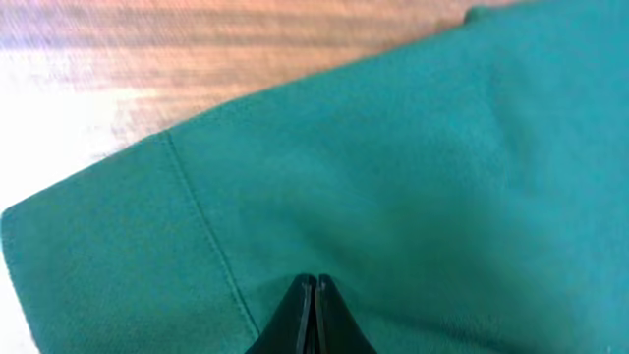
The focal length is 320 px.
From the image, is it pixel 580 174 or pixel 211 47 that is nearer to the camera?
pixel 211 47

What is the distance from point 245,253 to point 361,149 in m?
0.054

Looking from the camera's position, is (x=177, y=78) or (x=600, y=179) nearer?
(x=177, y=78)

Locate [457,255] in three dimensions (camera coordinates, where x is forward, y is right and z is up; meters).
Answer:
(0.118, 0.053, -0.029)

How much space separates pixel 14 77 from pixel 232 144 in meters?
0.065

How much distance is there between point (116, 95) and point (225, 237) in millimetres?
56

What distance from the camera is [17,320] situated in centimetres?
8.5

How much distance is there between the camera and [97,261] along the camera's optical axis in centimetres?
9.2

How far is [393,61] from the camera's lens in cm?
12.1

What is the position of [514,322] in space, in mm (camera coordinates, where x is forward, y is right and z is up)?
(119, 75, -54)

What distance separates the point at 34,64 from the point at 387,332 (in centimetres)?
14.1

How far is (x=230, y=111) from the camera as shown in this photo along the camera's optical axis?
0.350ft

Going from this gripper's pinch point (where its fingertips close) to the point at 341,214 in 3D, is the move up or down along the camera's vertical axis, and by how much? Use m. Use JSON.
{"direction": "up", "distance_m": 0.021}

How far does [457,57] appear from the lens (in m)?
0.128

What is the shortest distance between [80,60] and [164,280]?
0.073 m

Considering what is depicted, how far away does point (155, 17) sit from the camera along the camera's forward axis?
0.106 meters

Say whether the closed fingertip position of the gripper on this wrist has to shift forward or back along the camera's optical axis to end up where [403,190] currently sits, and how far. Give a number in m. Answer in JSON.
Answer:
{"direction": "forward", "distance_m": 0.022}

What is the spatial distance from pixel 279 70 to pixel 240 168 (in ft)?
0.126

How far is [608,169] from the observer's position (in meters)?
0.136

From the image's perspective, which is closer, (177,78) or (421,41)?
(177,78)

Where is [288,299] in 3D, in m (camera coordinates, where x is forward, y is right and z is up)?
(0.076, -0.006, -0.029)

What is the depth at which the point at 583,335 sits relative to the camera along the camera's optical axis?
12.4cm

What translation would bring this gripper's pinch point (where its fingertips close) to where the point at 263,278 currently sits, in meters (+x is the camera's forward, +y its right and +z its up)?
(0.007, -0.016, 0.001)

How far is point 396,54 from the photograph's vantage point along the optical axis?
12.2 centimetres

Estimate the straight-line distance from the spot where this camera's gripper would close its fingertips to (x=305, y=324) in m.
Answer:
0.027
